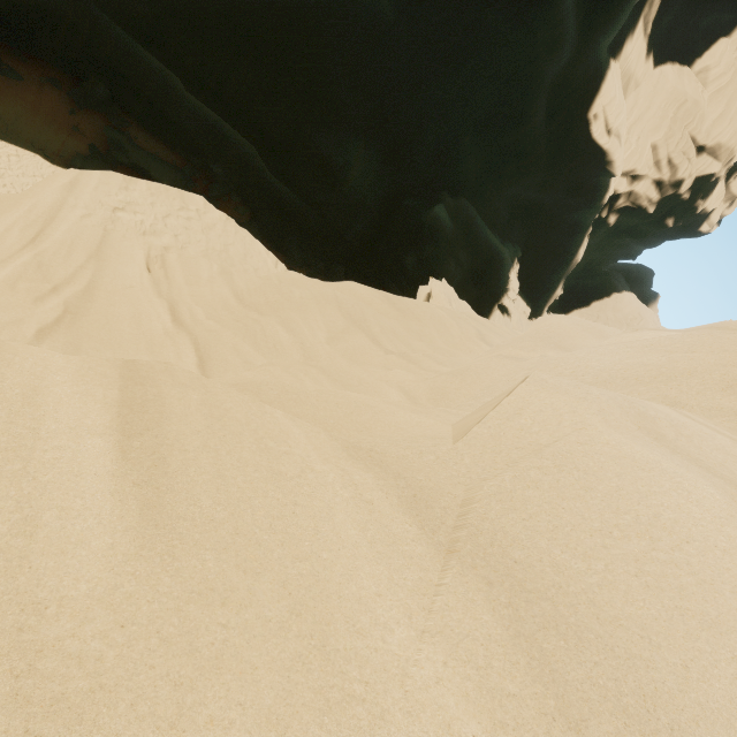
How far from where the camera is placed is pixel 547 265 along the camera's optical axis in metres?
46.1

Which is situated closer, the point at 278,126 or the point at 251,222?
the point at 278,126

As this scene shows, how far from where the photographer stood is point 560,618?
1.64 m

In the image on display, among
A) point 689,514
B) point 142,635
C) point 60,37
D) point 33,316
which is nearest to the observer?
point 142,635

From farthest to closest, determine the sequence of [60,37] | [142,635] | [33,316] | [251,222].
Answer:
[251,222] > [60,37] > [33,316] > [142,635]

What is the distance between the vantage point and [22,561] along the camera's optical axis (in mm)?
1564

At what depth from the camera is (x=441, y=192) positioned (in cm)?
3083

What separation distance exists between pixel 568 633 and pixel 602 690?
0.20 meters

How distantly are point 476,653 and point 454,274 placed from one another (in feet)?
107

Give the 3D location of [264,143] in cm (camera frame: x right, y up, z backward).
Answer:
(-636, 1375, -2250)

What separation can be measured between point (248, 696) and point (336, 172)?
27.6 metres

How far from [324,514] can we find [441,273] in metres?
30.5

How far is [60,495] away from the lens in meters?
1.84

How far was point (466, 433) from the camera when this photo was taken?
9.32 feet

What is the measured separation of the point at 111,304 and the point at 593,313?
6089 cm

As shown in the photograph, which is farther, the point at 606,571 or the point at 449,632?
the point at 606,571

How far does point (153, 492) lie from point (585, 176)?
150ft

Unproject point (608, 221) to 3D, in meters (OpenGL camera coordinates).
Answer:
(28.87, 17.66, -44.31)

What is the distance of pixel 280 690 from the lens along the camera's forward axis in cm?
132

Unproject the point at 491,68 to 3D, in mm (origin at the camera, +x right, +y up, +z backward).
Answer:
(8534, 20873, -25641)

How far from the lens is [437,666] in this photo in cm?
144

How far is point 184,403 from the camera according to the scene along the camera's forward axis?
8.73 feet

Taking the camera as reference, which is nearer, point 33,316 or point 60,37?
point 33,316
